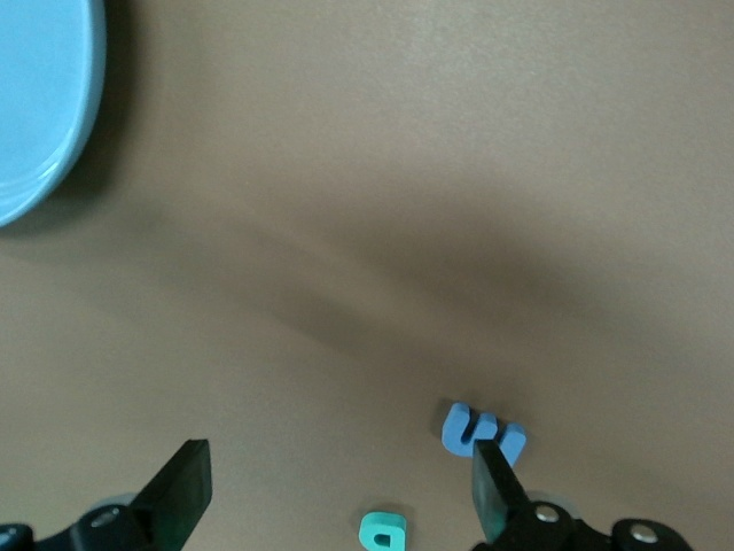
how much further back is the spot at pixel 100,381 compared to the spot at pixel 382,56
Report lengths in cm.

7.8 cm

I want to know how far the spot at pixel 294,60 is from the camera. Report lengths in cm.

17.9 cm

How far away from the viewer does the spot at pixel 15,279 sit, in cm?

23.9 cm

What's the depth to the spot at pixel 255,397, in cm?

23.5 cm

What's the camera's distance to the spot at pixel 633,68, in cm?

15.9 cm

Distance of the spot at pixel 382,56 relative to the spot at pixel 255,397, in cm?

17.4 cm

I need the actual distance from the spot at pixel 100,381 to the spot at pixel 15,279, not the on-screen one. Report lengths in cm.

7.1 cm

How far does the camera sit from the spot at pixel 594,83, in cm?

16.3 cm

